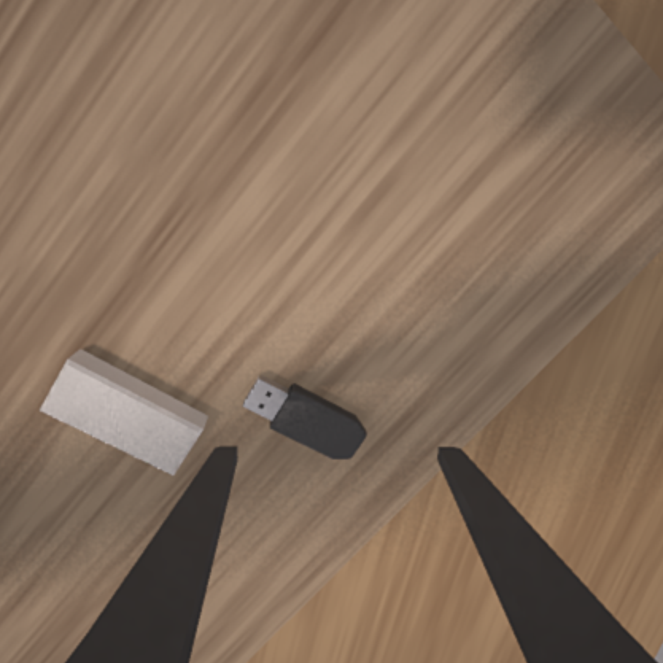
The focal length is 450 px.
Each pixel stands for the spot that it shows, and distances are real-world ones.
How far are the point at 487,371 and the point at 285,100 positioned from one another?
11.6 centimetres

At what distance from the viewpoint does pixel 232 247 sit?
14.5 centimetres

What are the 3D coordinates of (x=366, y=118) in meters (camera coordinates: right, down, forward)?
(0.011, -0.067, 0.135)

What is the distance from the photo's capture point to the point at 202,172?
0.14 metres

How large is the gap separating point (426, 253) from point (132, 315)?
102 mm

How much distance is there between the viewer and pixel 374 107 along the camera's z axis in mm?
134

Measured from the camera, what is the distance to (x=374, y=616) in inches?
8.06

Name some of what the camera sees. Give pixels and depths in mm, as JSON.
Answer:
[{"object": "plug", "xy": [307, 418], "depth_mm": 159}, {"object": "block", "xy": [124, 412], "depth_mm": 149}]

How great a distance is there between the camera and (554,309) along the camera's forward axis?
161mm

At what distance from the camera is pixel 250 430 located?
16.7 cm

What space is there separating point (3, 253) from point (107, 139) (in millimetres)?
51

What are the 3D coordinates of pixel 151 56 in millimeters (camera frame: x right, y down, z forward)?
(-53, -81, 125)

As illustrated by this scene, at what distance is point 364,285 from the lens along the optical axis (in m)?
0.15

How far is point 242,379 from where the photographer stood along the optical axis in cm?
16.1
